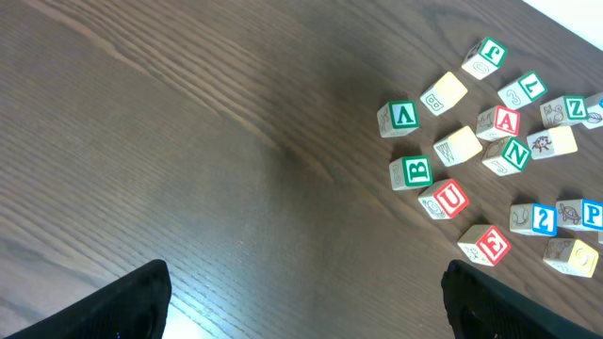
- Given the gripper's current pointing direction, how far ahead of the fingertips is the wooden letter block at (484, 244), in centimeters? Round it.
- Close to 17 centimeters.
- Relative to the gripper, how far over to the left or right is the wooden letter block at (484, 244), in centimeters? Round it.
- 18 centimeters right.
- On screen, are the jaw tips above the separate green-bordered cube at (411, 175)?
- No.
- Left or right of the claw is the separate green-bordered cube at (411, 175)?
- Right.
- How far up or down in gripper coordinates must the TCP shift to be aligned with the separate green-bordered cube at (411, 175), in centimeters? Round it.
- It's 7 centimeters down in the gripper's frame.
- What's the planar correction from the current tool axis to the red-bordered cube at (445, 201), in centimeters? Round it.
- You'd move 14 centimeters right and 9 centimeters down.
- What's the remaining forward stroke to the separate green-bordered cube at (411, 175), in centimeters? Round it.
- 20 centimeters forward.
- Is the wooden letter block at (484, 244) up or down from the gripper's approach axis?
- The gripper should go down.
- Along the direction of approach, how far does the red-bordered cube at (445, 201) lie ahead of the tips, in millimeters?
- 189 millimeters along the approach axis.
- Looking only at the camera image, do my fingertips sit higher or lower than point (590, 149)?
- The fingertips are lower in the camera image.
